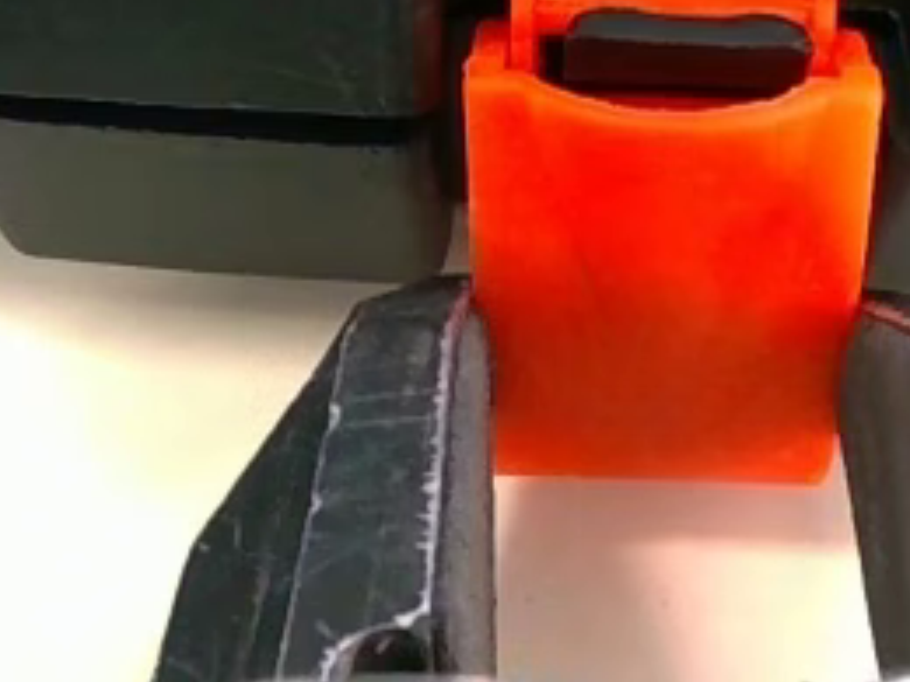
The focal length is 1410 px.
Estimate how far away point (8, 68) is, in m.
0.094
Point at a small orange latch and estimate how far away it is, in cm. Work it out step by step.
Pixel: (663, 278)
Opposite edges: (470, 217), (866, 227)
Size in the image = sqrt((866 - 470)^2 + (227 - 217)^2) = 396 px
Physical size: about 2.7 cm
Depth = focal length * physical size / size in the image = 1410 * 2.7 / 396 = 9.6 cm
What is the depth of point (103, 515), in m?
0.122
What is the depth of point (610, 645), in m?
0.113
